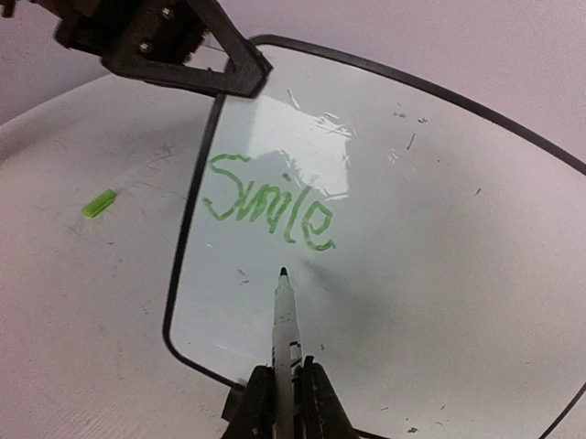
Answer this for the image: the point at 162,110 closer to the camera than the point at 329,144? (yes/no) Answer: No.
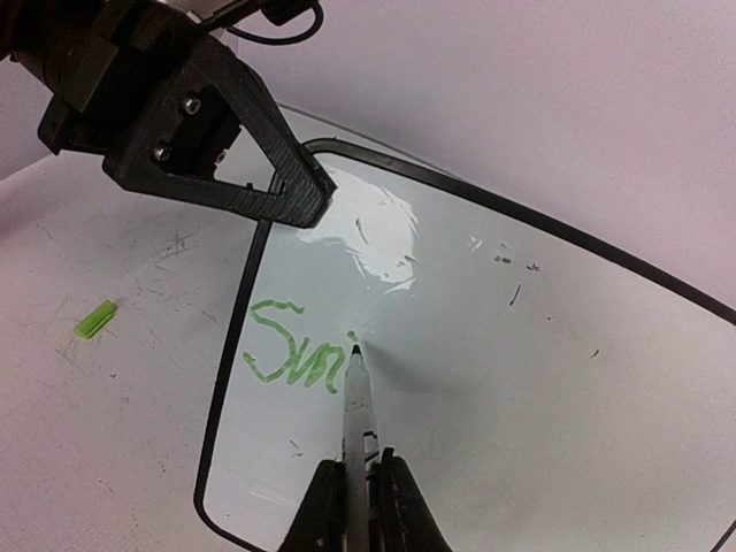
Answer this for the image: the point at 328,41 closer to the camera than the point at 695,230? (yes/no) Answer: No.
